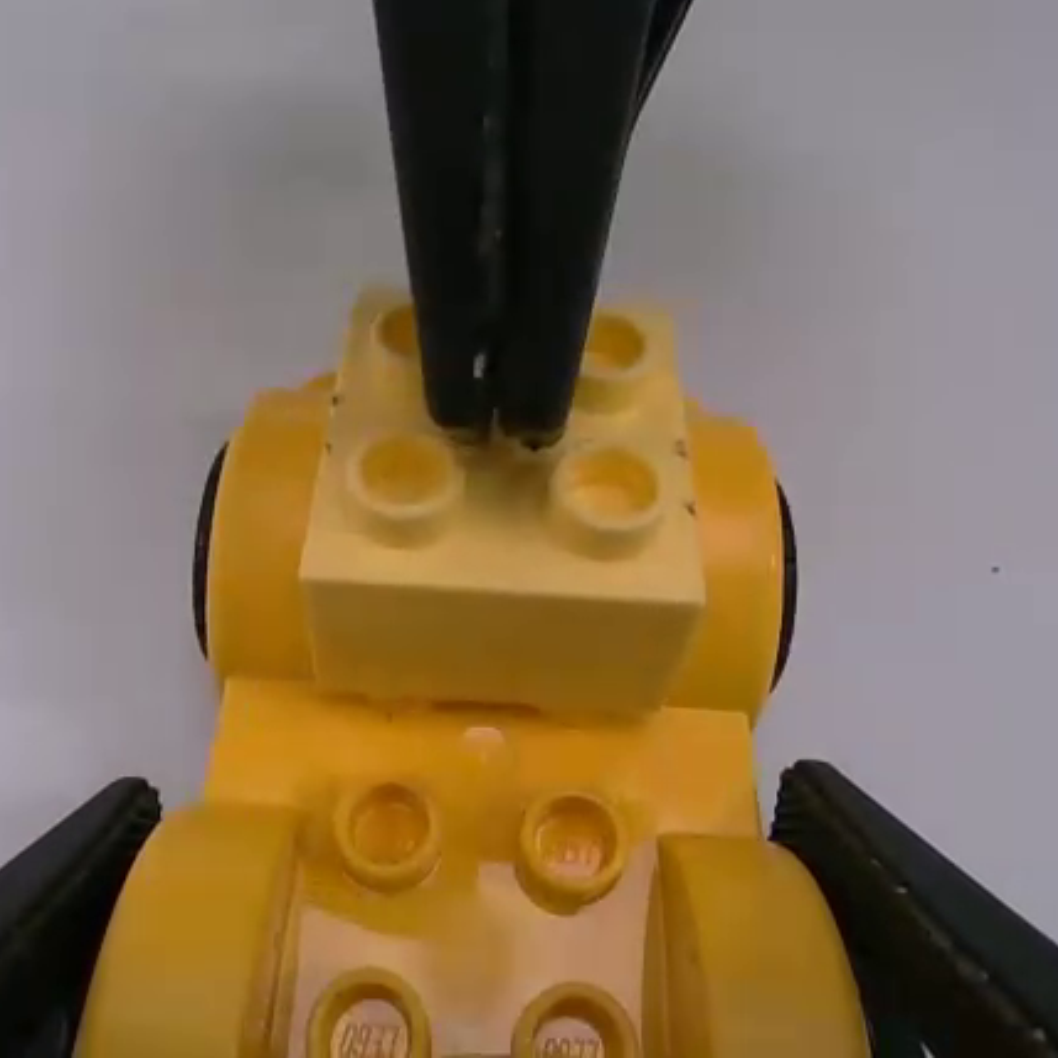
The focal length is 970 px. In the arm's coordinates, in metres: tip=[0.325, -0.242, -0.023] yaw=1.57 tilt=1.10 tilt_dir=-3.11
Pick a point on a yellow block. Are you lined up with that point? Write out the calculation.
Yellow block: at (504, 575)
Spot straight below the gripper: (467, 824)
Gap right in the image ≈ 0.005 m
Gap up in the image ≈ 0.011 m
Image right, in the arm's axes = (cos(yaw), sin(yaw)) = (cos(1.57), sin(1.57)) = (0.001, 1.000)
Image up, in the arm's axes = (-sin(yaw), cos(yaw)) = (-1.000, 0.001)
Move = gap right · image right + gap up · image up = 0.005 · (0.001, 1.000) + 0.011 · (-1.000, 0.001) = (-0.011, 0.005) m
Target = tip + move = (0.325, -0.242) + (-0.011, 0.005) = (0.314, -0.237) m
Length of the move = √((-0.011)² + 0.005²) = 0.012 m
Lined up (within 0.02 m)? 0.012 < 0.02, so yes
